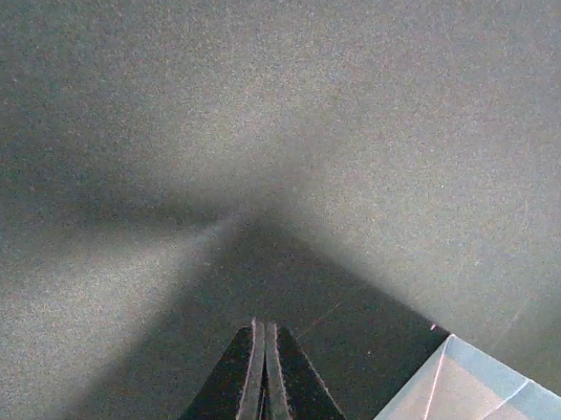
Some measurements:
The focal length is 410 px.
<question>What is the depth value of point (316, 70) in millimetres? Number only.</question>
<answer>113</answer>
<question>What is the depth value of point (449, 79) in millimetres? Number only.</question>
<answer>133</answer>
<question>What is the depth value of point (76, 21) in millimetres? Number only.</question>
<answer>86</answer>
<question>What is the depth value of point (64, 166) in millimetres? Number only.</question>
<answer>94</answer>
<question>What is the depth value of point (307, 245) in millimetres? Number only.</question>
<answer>131</answer>
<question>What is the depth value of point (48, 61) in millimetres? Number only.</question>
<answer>86</answer>
